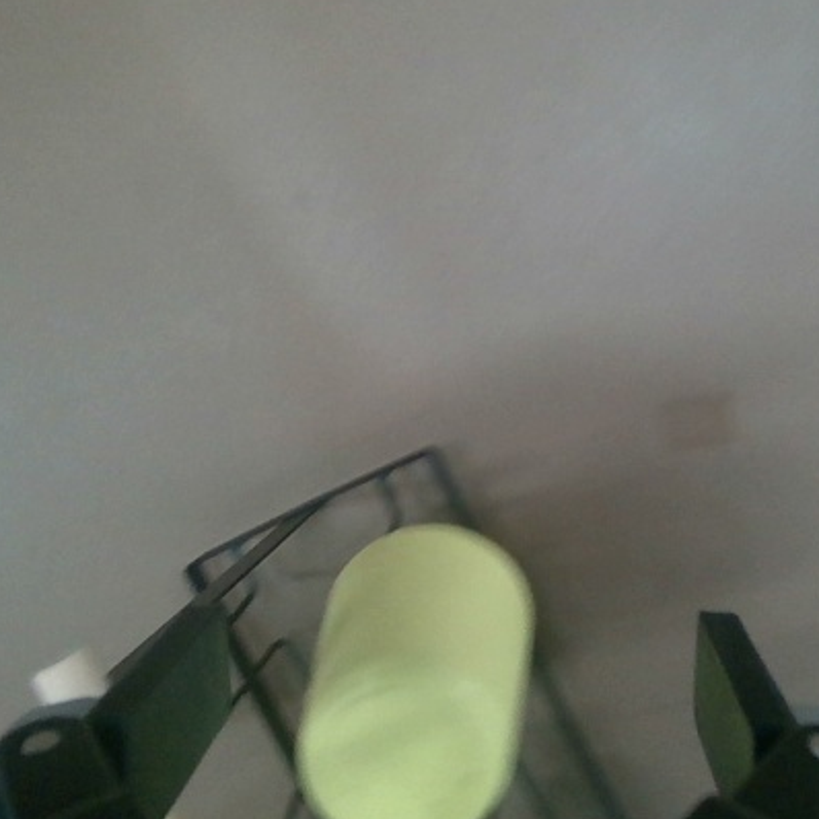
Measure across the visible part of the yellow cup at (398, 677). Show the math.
True size ~ 6.0 cm
Opposite edges: (314, 662), (524, 701)
Size in pixels = sqrt((524 - 314)**2 + (701 - 662)**2) = 214 px
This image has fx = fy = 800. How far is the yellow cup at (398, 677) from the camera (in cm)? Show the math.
Depth = focal length * true size / size in pixels = 800 * 6.0 / 214 = 22.4 cm
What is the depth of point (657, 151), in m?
0.34
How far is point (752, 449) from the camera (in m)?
0.35
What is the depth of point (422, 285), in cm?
35.6
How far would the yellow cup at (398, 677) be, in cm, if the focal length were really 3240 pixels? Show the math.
Depth = focal length * true size / size in pixels = 3240 * 6.0 / 214 = 90.8 cm
